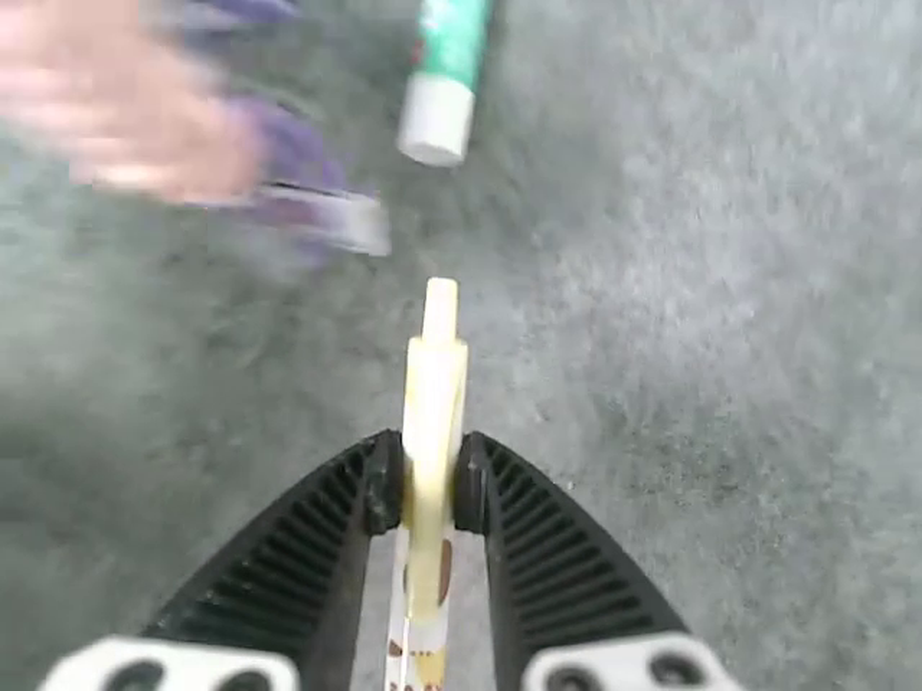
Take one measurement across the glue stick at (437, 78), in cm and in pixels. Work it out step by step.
Real span ≈ 2.1 cm
Opposite edges: (412, 74), (477, 86)
Span in the image = √((477 − 412)² + (86 − 74)²) = 66 px
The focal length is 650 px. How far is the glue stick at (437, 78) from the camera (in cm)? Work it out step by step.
Distance from the camera = focal length × real span ÷ span in the image = 650 × 2.1 ÷ 66 = 20.7 cm
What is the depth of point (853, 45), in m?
0.223
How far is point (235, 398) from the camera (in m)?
0.209
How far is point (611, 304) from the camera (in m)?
0.215
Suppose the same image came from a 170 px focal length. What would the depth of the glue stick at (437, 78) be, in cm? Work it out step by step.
Distance from the camera = focal length × real span ÷ span in the image = 170 × 2.1 ÷ 66 = 5.4 cm
